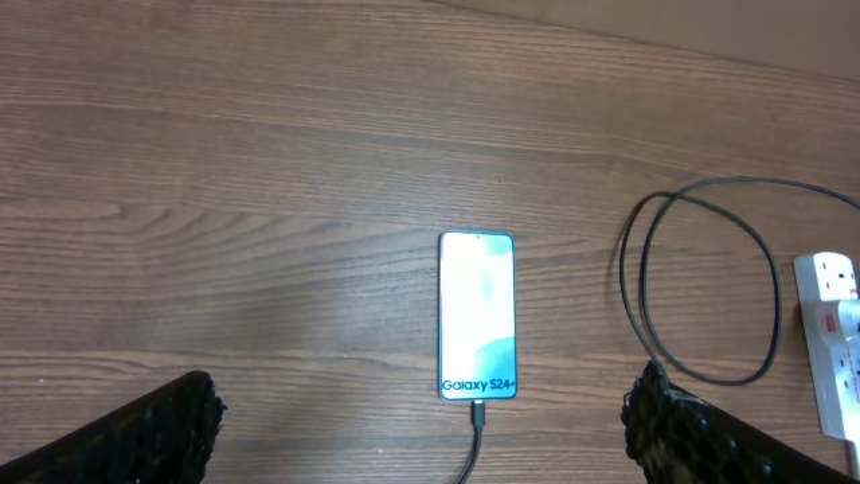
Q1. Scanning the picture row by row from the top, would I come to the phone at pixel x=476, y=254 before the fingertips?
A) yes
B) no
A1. A

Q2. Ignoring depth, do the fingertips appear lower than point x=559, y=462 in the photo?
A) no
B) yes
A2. A

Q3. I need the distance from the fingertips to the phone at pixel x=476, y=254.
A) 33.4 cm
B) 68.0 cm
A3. A

